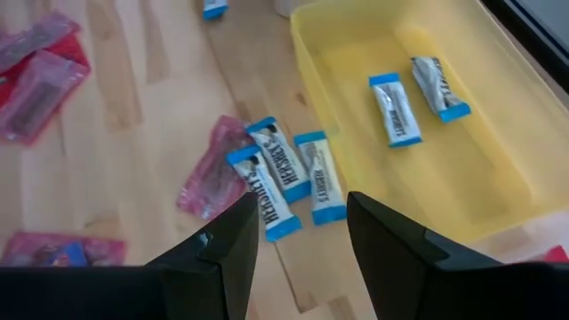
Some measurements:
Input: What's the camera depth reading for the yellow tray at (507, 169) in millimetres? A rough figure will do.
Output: Looks like 286 mm.
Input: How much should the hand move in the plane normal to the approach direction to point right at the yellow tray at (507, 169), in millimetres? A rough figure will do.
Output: The sideways and vertical offset from the gripper's axis to the yellow tray at (507, 169) is 213 mm right and 55 mm down.
